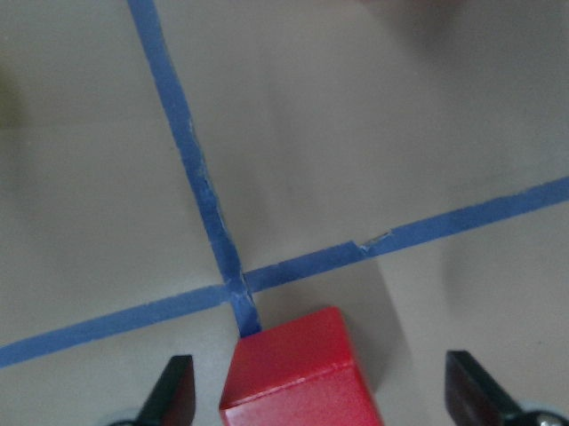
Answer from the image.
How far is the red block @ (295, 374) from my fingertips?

2.4 cm

